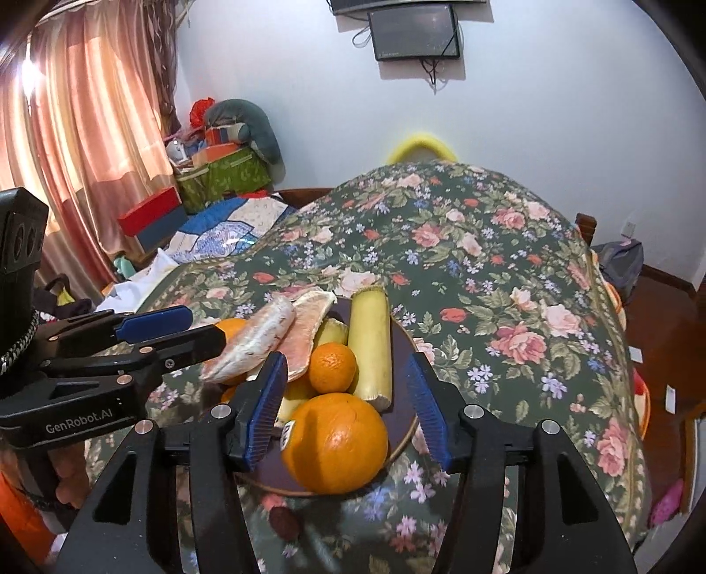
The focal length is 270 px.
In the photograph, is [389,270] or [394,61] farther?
[394,61]

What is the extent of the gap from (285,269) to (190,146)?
1.647 m

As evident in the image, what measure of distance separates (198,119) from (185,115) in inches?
8.51

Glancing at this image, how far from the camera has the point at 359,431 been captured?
136 mm

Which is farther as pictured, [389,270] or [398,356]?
[389,270]

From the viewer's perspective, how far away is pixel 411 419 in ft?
0.580

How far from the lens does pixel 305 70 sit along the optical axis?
111.6 cm

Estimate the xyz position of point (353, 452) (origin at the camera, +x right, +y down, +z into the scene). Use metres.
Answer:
(0.005, 0.086, 0.129)

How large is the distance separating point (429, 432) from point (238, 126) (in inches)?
68.03

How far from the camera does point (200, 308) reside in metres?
0.308

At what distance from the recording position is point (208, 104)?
139.5cm

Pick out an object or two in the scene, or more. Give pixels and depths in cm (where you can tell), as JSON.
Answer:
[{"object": "dark round plate", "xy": [403, 353]}, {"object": "small dark red fruit", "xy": [284, 521], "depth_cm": 13.0}, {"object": "large orange", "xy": [335, 441], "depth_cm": 13.2}, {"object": "small tangerine", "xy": [332, 367], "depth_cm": 17.5}]

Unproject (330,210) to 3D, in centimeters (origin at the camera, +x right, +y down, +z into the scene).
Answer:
(-3.1, -17.7, 56.9)

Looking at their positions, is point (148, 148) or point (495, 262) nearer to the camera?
point (495, 262)

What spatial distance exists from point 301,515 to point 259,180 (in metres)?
1.753

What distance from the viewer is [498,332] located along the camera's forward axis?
9.58 inches

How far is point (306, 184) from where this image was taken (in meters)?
1.639

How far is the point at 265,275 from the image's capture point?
37.9cm
